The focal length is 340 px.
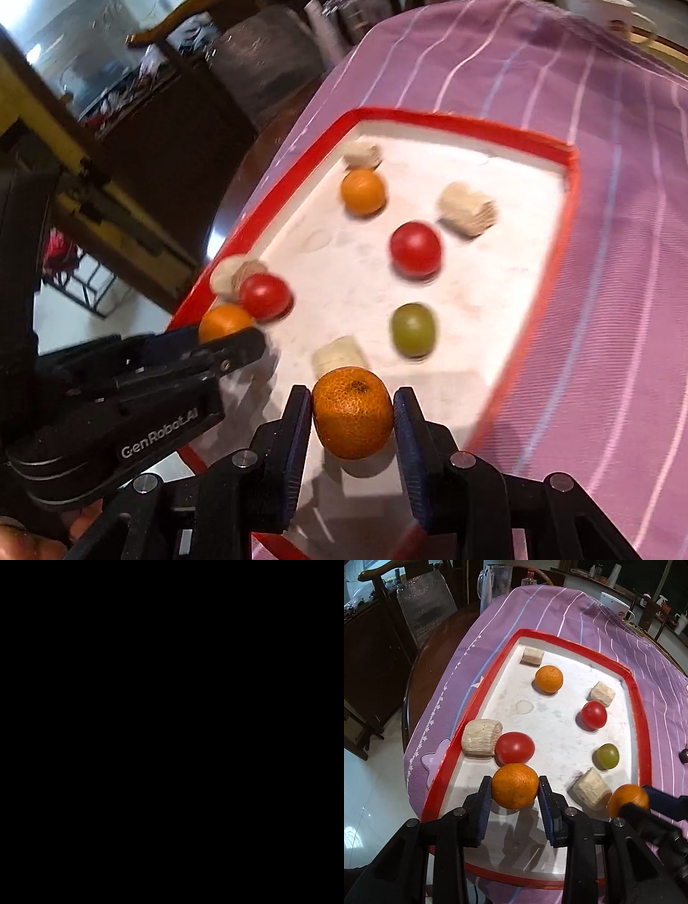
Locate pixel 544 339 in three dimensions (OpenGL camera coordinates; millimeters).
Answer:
(107, -30, -153)

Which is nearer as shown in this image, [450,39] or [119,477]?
[119,477]

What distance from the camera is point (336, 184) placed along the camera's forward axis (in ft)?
0.899

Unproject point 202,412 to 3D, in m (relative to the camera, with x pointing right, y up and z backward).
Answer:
(-0.049, -0.045, -0.101)

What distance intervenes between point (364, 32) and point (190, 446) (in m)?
0.611

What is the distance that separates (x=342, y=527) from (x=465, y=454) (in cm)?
10.6

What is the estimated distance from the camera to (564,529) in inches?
1.71

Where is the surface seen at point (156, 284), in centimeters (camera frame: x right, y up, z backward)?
(-76.1, -0.3, -120.9)

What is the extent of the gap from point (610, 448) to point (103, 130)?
4.135 feet

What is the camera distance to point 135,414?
81mm

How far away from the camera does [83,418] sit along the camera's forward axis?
7.2cm

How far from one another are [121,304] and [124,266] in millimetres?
778

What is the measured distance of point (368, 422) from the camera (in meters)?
0.107

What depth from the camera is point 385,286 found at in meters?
0.204

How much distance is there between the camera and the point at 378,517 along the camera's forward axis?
0.135 m

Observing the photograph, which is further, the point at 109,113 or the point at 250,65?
the point at 109,113

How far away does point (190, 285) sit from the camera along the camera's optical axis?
1.317m

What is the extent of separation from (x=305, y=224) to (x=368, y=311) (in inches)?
3.93

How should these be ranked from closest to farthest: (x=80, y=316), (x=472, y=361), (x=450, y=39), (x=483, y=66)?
(x=472, y=361)
(x=483, y=66)
(x=450, y=39)
(x=80, y=316)

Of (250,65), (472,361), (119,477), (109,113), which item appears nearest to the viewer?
(119,477)

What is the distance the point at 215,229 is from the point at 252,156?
5.01 inches

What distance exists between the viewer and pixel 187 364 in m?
0.122

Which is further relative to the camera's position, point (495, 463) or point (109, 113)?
point (109, 113)
